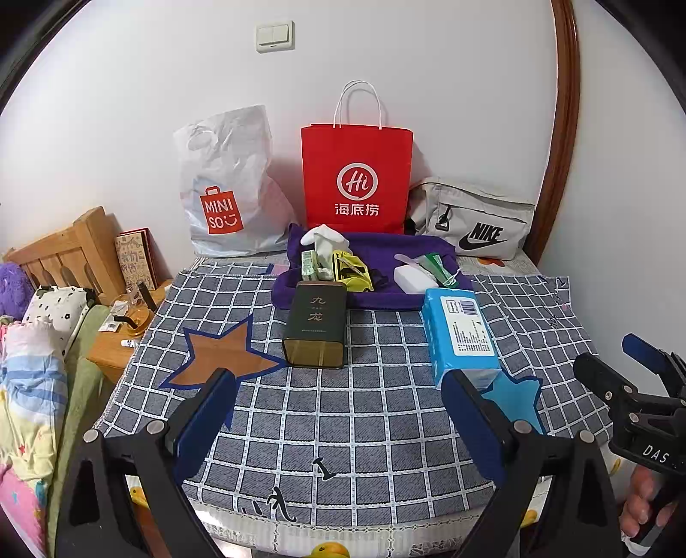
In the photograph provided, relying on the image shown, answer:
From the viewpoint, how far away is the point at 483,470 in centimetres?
6.5

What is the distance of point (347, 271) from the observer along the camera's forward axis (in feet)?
1.540

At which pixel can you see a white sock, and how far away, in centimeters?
(324, 240), 50.3 centimeters

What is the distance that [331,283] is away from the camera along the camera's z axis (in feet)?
1.345

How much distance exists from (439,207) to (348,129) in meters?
0.273

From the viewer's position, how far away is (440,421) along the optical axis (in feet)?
0.972

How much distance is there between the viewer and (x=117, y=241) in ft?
2.159

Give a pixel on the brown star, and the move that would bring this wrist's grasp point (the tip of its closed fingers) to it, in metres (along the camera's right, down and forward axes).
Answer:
[221, 350], offset (-0.183, 0.046, 0.246)

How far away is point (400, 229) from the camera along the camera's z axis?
1.930ft

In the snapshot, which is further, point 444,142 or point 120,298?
point 120,298

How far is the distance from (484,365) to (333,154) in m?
0.464

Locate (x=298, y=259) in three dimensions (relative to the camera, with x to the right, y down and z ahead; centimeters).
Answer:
(-7.8, -7.6, 50.8)

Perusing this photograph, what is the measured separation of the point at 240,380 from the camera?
0.340 m

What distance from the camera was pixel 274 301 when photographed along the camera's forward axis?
443 millimetres

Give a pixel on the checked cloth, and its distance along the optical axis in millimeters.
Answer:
[365, 412], 313 millimeters

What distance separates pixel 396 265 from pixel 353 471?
0.415 meters

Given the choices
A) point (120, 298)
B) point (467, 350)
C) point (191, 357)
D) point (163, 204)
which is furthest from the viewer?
point (120, 298)

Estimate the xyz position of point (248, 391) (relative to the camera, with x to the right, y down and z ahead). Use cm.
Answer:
(-12.2, 12.6, 32.7)

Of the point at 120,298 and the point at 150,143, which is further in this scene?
the point at 120,298

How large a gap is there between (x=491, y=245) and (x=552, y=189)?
0.341 metres
